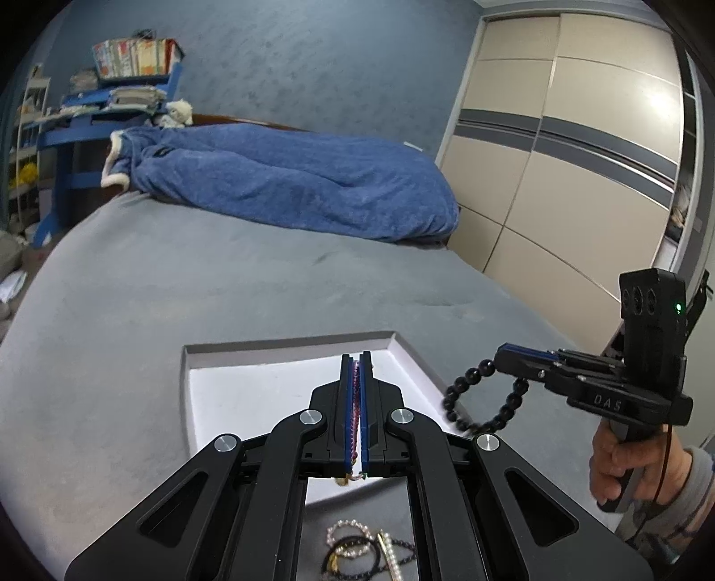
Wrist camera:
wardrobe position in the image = <572, 148>
